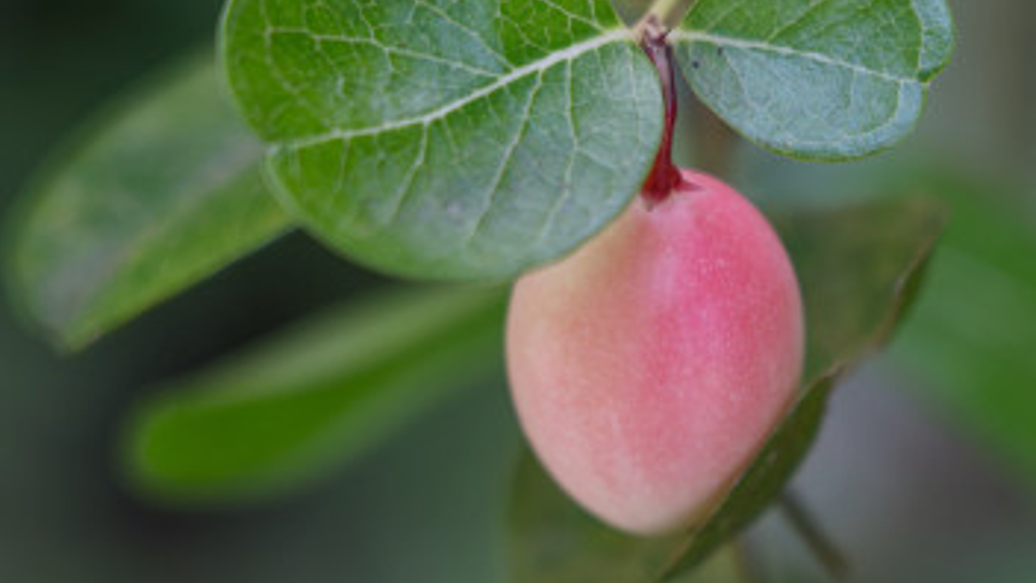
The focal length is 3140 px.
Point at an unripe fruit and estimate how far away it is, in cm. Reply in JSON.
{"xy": [657, 354], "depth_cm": 17.5}
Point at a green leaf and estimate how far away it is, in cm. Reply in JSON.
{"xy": [440, 95], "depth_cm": 16.5}
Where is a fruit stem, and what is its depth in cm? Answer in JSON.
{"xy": [666, 69], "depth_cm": 17.2}
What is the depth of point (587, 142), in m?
0.164
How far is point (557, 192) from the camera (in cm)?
16.2
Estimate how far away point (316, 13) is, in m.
0.165
